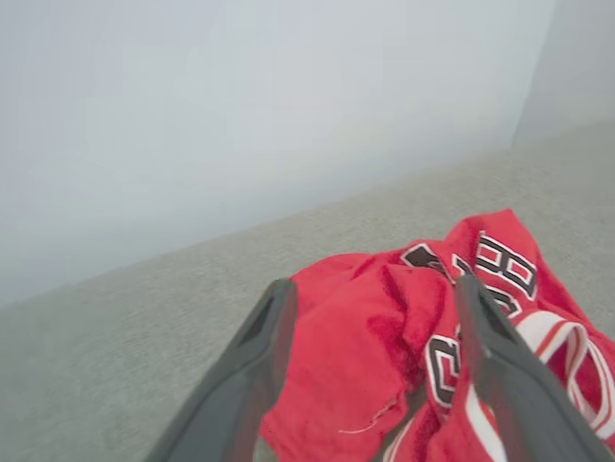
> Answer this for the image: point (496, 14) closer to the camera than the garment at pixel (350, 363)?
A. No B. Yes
A.
